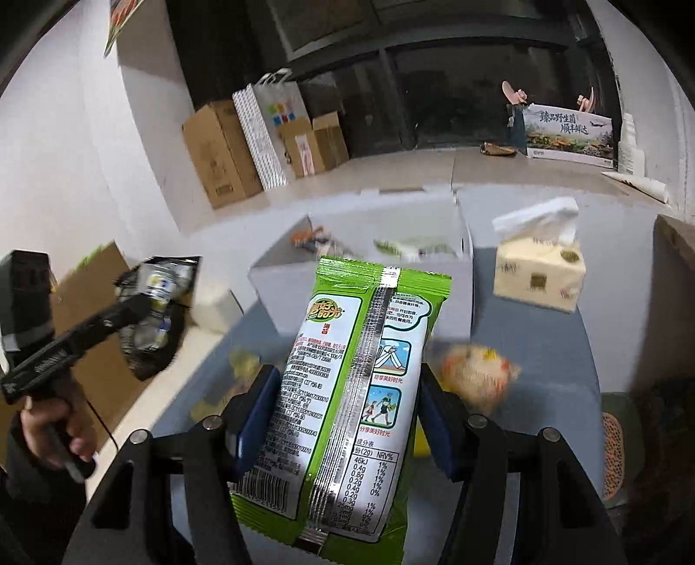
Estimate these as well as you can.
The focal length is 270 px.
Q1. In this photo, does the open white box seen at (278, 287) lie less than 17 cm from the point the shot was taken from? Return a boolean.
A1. false

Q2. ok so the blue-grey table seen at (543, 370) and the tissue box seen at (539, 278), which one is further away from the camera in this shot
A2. tissue box

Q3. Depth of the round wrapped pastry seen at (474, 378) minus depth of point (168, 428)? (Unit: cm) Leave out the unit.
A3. -7.3

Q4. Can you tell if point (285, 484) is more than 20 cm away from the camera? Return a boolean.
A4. false

